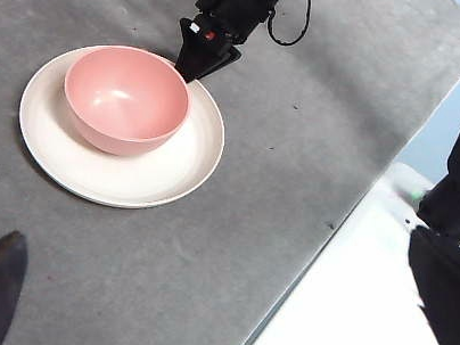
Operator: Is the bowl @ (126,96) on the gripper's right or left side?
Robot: Left
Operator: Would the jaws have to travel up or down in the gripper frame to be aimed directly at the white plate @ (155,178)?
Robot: Down
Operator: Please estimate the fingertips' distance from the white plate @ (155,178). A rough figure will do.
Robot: Approximately 39 centimetres
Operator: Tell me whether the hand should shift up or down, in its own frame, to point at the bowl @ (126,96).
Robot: Down
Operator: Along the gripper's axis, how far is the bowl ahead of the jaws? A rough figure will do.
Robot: Approximately 42 centimetres
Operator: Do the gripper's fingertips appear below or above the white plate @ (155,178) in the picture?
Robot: Below
